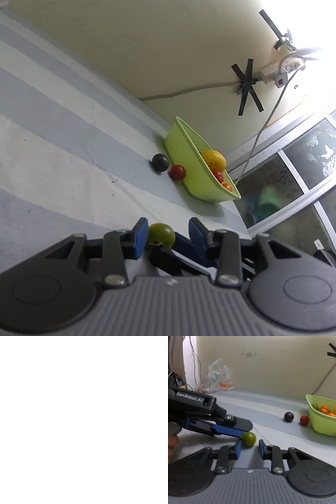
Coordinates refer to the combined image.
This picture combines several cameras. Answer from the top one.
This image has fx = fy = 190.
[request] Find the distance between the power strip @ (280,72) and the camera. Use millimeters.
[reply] 421 millimeters
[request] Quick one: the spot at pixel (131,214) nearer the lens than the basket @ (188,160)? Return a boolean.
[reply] true
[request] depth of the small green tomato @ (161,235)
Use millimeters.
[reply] 158 millimeters
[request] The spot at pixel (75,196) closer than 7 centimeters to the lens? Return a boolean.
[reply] false
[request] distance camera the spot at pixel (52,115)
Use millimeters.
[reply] 163 millimeters
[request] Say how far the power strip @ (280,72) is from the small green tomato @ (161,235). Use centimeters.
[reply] 52.6 centimeters
